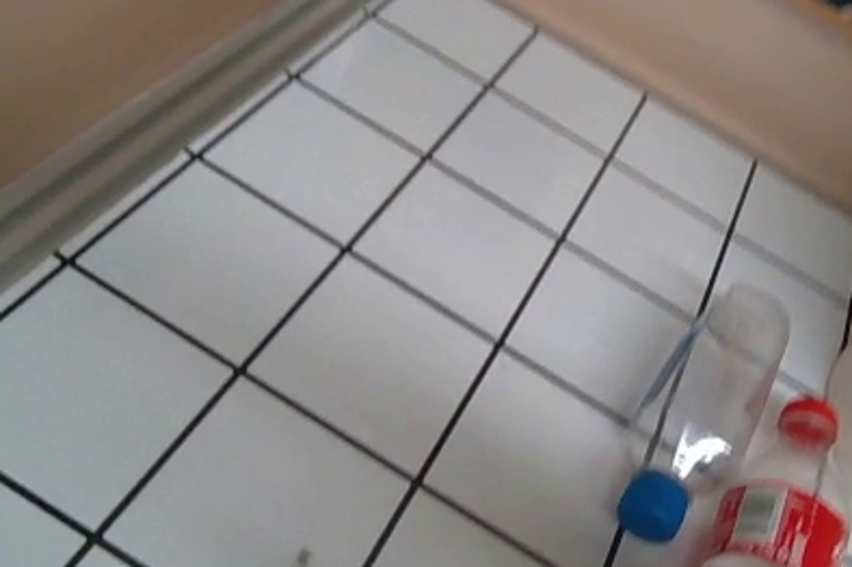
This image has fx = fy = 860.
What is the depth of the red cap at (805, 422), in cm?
44.5
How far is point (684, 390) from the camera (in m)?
0.493
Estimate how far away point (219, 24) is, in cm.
57.2
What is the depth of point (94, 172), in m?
0.447
